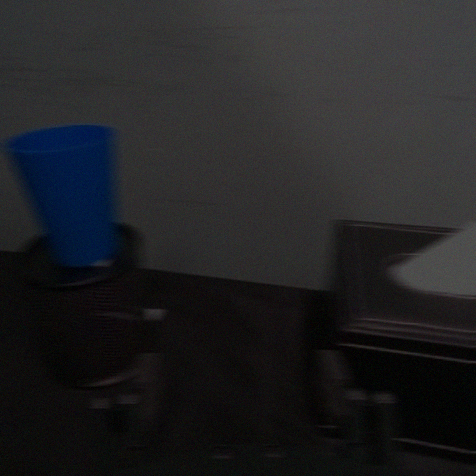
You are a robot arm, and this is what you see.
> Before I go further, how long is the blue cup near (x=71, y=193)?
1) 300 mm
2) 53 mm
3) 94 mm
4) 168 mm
3)
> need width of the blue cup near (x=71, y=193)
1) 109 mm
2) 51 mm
2)
